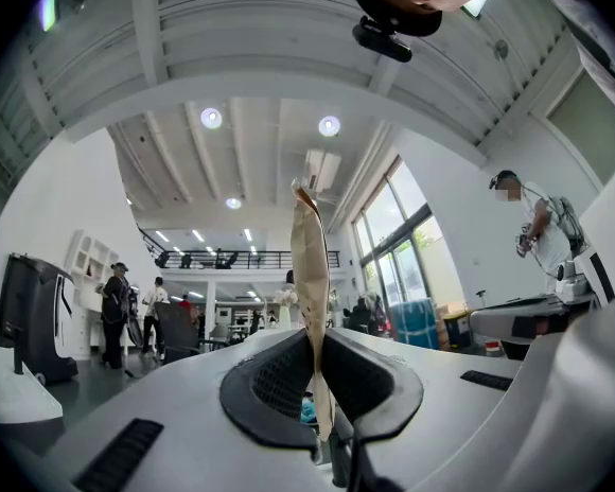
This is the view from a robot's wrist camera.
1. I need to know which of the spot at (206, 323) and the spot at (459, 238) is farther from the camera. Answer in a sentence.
Between the spot at (206, 323) and the spot at (459, 238), the more distant from the lens is the spot at (206, 323).
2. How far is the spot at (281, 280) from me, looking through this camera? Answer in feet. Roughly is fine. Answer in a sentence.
Looking through the camera, the spot at (281, 280) is about 20 feet away.
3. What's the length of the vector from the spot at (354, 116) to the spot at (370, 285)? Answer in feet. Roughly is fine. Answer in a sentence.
The spot at (354, 116) and the spot at (370, 285) are 17 feet apart.
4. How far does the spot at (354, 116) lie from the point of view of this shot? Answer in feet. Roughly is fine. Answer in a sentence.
Measured from the camera, the spot at (354, 116) is 12 feet away.
